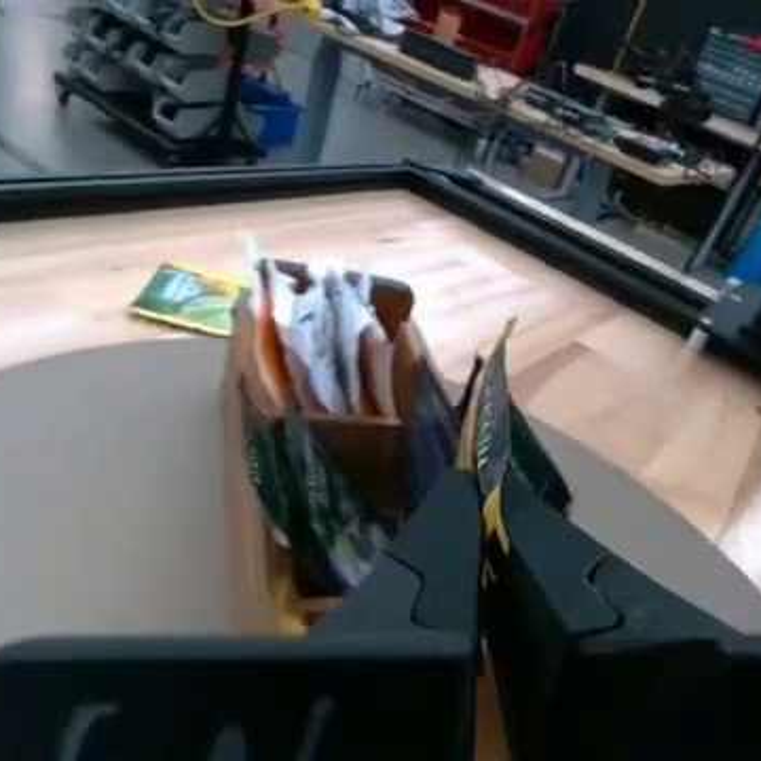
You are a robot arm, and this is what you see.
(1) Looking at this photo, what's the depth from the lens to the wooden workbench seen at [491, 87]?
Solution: 194.0 centimetres
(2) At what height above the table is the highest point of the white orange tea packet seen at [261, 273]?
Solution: 7.8 centimetres
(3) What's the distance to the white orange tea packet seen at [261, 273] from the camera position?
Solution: 23.9 centimetres
